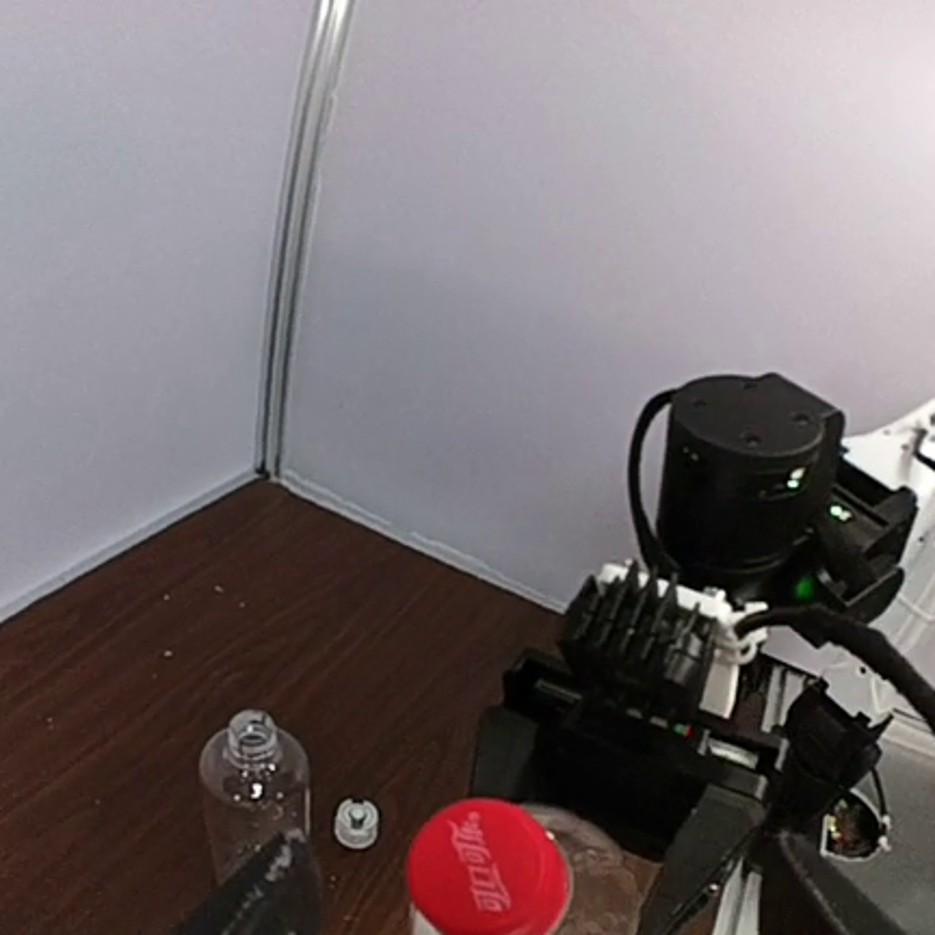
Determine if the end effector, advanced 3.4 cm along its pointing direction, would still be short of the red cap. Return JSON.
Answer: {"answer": false}
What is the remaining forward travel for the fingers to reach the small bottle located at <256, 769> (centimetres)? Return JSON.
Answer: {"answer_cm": 21.3}
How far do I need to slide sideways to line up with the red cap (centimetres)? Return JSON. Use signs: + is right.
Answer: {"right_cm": -1.0}
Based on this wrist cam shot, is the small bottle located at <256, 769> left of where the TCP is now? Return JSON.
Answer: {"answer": true}
